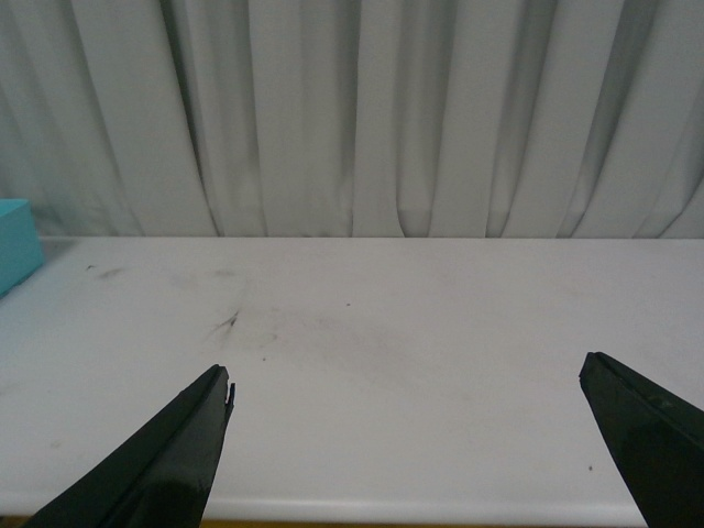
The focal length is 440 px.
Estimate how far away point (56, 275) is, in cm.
63.5
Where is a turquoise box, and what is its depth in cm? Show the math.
Location: (13, 264)
Opposite edges: (21, 281), (22, 199)
Apparent size = sqrt((22 - 21)^2 + (281 - 199)^2) = 82 px
True size: about 11.4 cm
Depth = focal length * true size / apparent size = 440 * 11.4 / 82 = 61.2 cm
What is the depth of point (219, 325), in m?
0.54
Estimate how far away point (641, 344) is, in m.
0.50
